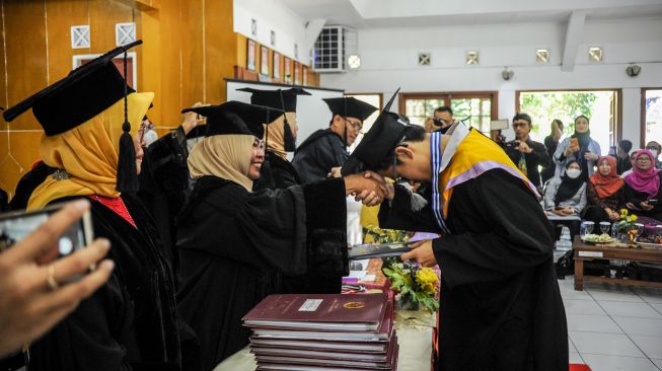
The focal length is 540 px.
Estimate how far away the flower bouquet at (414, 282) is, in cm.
263.1
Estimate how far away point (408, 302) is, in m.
2.584
